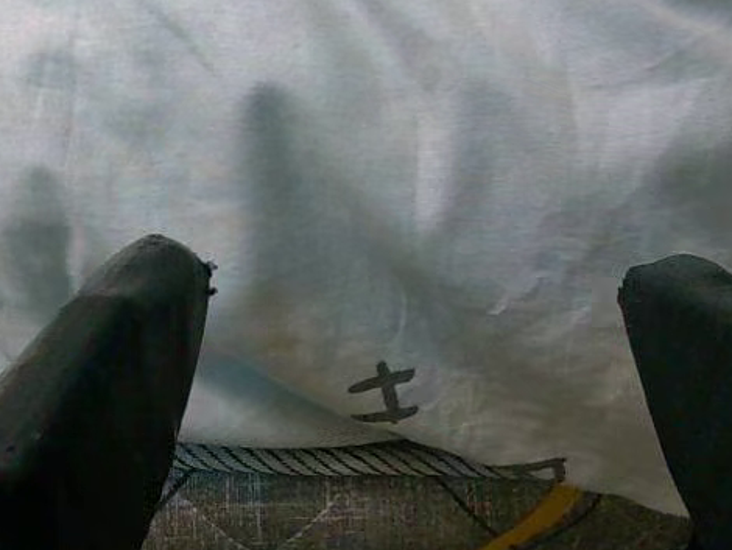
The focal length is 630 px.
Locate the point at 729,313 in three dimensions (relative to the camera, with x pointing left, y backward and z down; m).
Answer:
(-0.044, -0.076, 0.005)

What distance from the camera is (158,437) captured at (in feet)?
0.266

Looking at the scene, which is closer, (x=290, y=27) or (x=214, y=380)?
(x=290, y=27)

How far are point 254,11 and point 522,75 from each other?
5.9cm

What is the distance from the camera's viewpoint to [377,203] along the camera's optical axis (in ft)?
0.439

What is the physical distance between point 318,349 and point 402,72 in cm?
6.8

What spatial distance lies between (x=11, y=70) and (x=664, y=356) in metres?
0.150

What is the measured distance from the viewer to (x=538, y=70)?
0.411 feet

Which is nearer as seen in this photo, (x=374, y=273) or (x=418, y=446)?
(x=374, y=273)

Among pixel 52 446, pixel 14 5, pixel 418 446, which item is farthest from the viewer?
pixel 418 446

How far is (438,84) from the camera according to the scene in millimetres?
128

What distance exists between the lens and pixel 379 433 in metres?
0.199

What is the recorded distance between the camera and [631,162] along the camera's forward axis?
0.408 ft

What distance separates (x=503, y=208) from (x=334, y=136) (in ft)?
0.125

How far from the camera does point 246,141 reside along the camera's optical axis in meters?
0.133

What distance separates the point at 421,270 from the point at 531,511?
0.126 metres

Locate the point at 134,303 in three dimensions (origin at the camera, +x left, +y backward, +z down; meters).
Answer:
(0.027, -0.074, 0.003)

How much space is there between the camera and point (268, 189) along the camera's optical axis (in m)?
0.135

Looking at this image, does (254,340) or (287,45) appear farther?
(254,340)

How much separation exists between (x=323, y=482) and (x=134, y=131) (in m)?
0.129

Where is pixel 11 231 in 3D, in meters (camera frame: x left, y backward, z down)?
(0.084, -0.150, -0.010)

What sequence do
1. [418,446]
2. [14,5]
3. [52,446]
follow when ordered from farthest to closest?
[418,446], [14,5], [52,446]

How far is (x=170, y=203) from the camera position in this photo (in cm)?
13.9
